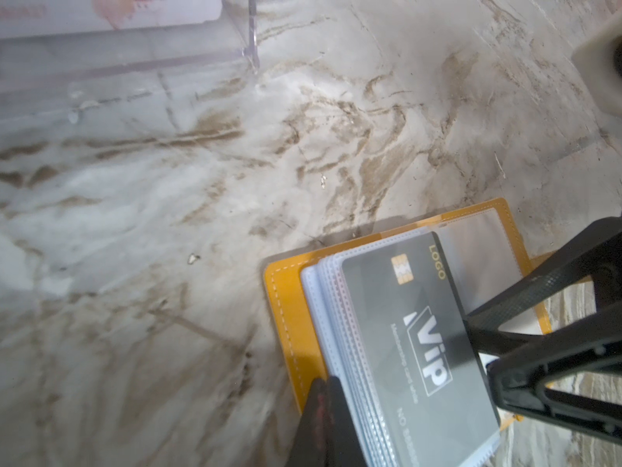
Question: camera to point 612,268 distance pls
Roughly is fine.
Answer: 99 millimeters.

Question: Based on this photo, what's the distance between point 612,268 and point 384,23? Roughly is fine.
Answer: 173 millimeters.

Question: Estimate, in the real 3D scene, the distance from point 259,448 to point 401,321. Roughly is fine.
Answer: 66 millimeters.

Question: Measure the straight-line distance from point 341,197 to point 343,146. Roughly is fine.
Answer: 26 millimeters.

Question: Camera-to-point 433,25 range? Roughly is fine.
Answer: 195 millimeters.

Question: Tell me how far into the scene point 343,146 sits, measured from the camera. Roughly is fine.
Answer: 134 millimeters.

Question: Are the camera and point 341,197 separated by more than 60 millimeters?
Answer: Yes.

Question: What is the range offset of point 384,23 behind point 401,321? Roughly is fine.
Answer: 70 millimeters.

